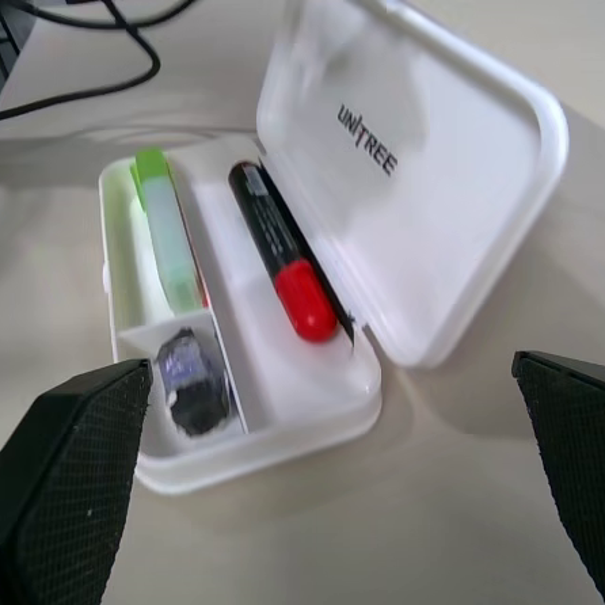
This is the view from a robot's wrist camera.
The small dark block located at (191, 380) — how wide is it in reality?
=> about 2.3 centimeters
Say the depth of the small dark block located at (191, 380).
=> about 19.8 centimeters
